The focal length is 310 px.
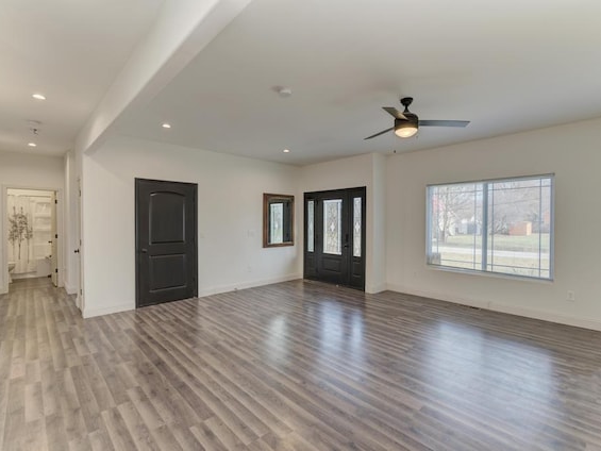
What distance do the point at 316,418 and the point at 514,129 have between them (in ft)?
15.5

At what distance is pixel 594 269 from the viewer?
4149 millimetres

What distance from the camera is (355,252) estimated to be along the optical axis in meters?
6.57

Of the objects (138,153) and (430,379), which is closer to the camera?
(430,379)

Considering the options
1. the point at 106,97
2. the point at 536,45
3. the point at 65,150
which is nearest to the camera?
the point at 536,45

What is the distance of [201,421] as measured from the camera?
224 centimetres

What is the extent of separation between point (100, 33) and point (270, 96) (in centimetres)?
156

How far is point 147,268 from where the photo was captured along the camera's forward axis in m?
5.24

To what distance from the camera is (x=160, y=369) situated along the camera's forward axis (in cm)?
302

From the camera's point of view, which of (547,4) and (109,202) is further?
(109,202)

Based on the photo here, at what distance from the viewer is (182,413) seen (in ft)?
7.68

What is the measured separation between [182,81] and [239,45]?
929 millimetres

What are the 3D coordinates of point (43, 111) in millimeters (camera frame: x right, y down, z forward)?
(-3346, -1488, 4023)

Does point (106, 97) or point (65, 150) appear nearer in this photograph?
point (106, 97)

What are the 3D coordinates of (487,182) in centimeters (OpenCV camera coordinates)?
(312, -72, 511)

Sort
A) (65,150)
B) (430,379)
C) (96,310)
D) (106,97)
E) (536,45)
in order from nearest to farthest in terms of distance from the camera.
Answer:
(536,45)
(430,379)
(106,97)
(96,310)
(65,150)

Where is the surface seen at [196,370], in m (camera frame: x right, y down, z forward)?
(-1.01, 1.41, 3.00)

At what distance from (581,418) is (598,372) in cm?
103

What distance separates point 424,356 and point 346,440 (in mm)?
1613

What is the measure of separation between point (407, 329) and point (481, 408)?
68.2 inches

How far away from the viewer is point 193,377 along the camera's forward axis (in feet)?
9.43

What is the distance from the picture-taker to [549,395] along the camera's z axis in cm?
257

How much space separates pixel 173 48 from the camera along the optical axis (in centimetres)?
186
